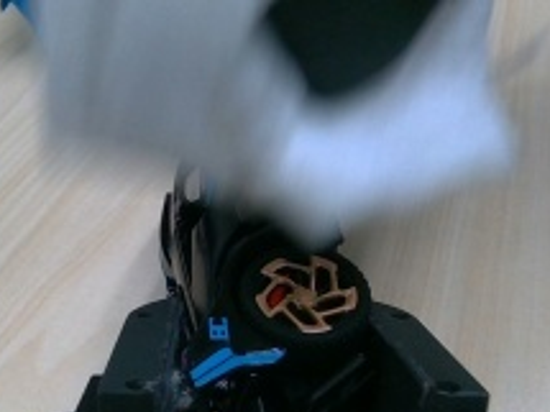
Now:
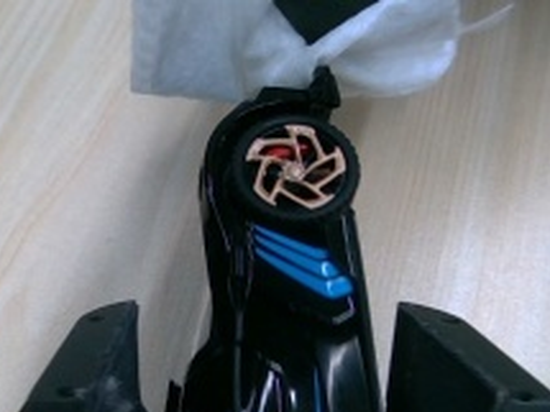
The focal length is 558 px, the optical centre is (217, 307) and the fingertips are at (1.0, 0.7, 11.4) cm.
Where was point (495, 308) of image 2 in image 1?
[476, 353]
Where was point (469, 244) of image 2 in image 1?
[448, 299]
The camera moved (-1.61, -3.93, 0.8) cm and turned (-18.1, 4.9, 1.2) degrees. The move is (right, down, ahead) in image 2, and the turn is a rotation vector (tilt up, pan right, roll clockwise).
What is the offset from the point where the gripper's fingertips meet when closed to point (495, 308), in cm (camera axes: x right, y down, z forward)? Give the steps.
Match in image 1: (476, 353)
Lens distortion: small
With the camera's turn undone = (476, 353) rotated by (18.1, -4.9, -1.2) degrees = (425, 171)
Disparity in y = 171 − 308 = -137 px
Pixels from centre = 171 − 307 = -136 px
Depth = (focal length × move down − pixels from centre × move ahead) ÷ disparity = (558 × (-3.93) − (-136) × 0.8) ÷ (-137) = (-2192.94 − (-108.8)) ÷ (-137) = -2084.14 ÷ (-137) = 15.2 cm
Right of the camera = (x − centre x) × depth ÷ focal length = (495 − 217) × 15.2 ÷ 558 = 7.6 cm
Down from the camera = (y − centre y) × depth ÷ focal length = (308 − 307) × 15.2 ÷ 558 = 0.0 cm
Offset = (right, down, depth) − fingertips = (7.6, 0.0, 15.2) − (1.0, 0.7, 11.4) = (6.6, -0.7, 3.8) cm
Would the fingertips close on that exact spot? no
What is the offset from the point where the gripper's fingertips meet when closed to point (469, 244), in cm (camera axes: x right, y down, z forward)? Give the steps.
Match in image 1: (448, 299)
Lens distortion: small
With the camera's turn undone = (448, 299) rotated by (18.1, -4.9, -1.2) degrees = (403, 114)
Disparity in y = 114 − 244 = -130 px
Pixels from centre = 114 − 307 = -193 px
Depth = (focal length × move down − pixels from centre × move ahead) ÷ disparity = (558 × (-3.93) − (-193) × 0.8) ÷ (-130) = (-2192.94 − (-154.4)) ÷ (-130) = -2038.54 ÷ (-130) = 15.7 cm
Right of the camera = (x − centre x) × depth ÷ focal length = (469 − 217) × 15.7 ÷ 558 = 7.1 cm
Down from the camera = (y − centre y) × depth ÷ focal length = (244 − 307) × 15.7 ÷ 558 = -1.8 cm
Offset = (right, down, depth) − fingertips = (7.1, -1.8, 15.7) − (1.0, 0.7, 11.4) = (6.1, -2.5, 4.3) cm
Would the fingertips close on that exact spot? no
